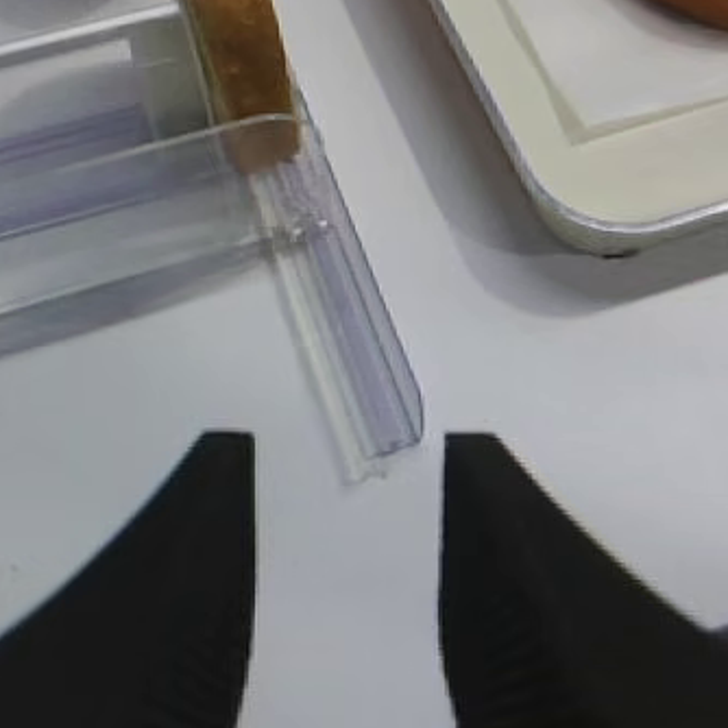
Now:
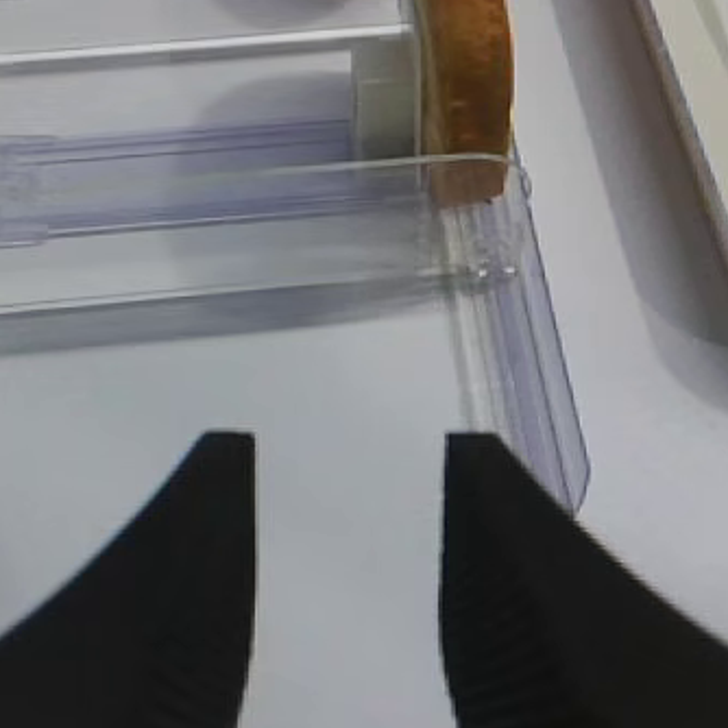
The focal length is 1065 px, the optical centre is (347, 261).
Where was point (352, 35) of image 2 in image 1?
[130, 21]
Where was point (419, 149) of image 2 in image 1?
[212, 120]
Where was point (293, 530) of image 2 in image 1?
hidden
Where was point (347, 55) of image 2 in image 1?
[125, 42]
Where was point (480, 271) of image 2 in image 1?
[295, 229]
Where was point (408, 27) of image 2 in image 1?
[176, 3]
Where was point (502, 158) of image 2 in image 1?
[289, 115]
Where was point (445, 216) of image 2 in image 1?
[253, 183]
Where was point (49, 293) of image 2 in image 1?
out of view
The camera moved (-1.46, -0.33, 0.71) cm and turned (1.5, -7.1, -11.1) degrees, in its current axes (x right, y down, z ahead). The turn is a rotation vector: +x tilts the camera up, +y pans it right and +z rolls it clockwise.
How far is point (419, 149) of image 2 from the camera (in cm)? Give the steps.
In image 1: (212, 120)
Lens distortion: small
Without the rotation = (212, 120) rotated by (-1.5, 7.1, 11.1) degrees = (371, 139)
Shift in x = 371 - 419 = -48 px
Pixels from centre = 371 - 347 = 24 px
Depth = (focal length · move right - pixels from centre · move ahead) / shift = (1065 · (-1.46) - 24 · 0.71) / (-48) = (-1554.9 - 17.04) / (-48) = -1571.94 / (-48) = 32.7 cm
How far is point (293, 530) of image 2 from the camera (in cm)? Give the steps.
In image 1: hidden, so can't triangulate
Depth by eye ≈ 28.3 cm
